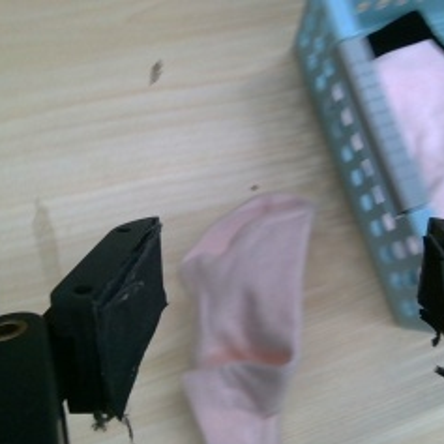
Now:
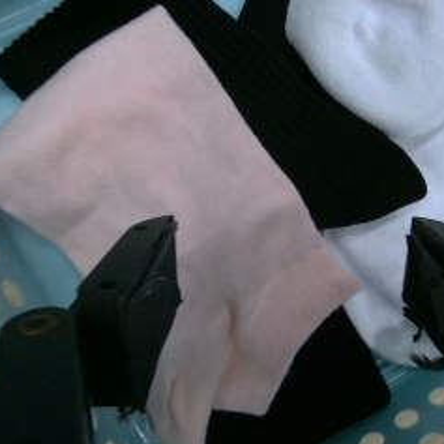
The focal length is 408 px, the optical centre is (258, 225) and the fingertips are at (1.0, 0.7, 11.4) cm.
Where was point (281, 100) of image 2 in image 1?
out of view
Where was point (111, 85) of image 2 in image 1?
[406, 67]
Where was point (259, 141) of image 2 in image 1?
out of view
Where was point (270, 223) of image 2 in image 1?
out of view
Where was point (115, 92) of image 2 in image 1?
[407, 71]
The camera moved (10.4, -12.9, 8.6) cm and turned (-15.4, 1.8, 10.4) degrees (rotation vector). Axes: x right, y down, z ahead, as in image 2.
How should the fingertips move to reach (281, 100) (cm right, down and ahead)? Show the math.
Same point in image 1: out of view, so can't triangulate
Depth ≈ 13.7 cm
Right of the camera = (x - centre x) × depth / focal length = (281 - 258) × 13.7 / 408 = 0.8 cm
Down from the camera = (y - centre y) × depth / focal length = (100 - 225) × 13.7 / 408 = -4.2 cm
Offset = (right, down, depth) - fingertips = (0.8, -4.2, 13.7) - (1.0, 0.7, 11.4) = (-0.2, -4.9, 2.3) cm
Between the fingers? no
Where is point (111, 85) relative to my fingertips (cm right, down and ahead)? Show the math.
Same point in image 1: (406, 67)
Lens distortion: small
Without the rotation = (406, 67) rotated by (15.4, -1.8, -10.4) degrees = (369, -103)
Parallax in x = 369 - 111 = 258 px
Pixels from centre = 369 - 258 = 111 px
Depth = (focal length × move right - pixels from centre × move ahead) / parallax = (408 × 10.4 - 111 × 8.6) / 258 = (4243.2 - 954.6) / 258 = 3288.6 / 258 = 12.7 cm
Right of the camera = (x - centre x) × depth / focal length = (111 - 258) × 12.7 / 408 = -4.6 cm
Down from the camera = (y - centre y) × depth / focal length = (85 - 225) × 12.7 / 408 = -4.4 cm
Offset = (right, down, depth) - fingertips = (-4.6, -4.4, 12.7) - (1.0, 0.7, 11.4) = (-5.6, -5.1, 1.3) cm
Between the fingers? no
